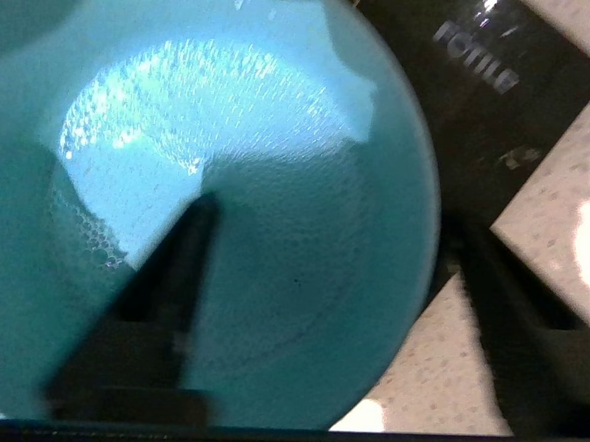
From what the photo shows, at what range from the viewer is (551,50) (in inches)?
5.38

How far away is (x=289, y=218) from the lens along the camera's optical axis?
141mm

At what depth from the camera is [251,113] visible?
13.8cm

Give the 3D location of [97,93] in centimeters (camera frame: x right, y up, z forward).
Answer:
(-6.7, 4.3, 13.7)

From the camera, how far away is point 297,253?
5.56 inches

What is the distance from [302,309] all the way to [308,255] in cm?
1.9

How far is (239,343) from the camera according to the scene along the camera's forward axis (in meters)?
0.140

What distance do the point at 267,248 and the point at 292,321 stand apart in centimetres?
2.7

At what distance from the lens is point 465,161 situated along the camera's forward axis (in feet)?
0.453

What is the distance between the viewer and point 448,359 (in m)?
0.145

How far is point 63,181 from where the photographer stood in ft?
0.468

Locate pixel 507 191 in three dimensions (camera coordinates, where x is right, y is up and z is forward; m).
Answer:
(0.074, 0.010, 0.139)

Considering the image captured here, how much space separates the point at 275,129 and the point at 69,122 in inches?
2.83

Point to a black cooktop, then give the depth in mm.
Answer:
[485,110], 138 mm

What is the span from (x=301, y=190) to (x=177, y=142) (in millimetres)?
47

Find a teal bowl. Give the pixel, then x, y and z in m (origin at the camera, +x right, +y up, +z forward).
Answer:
(283,294), at (-0.004, -0.026, 0.141)
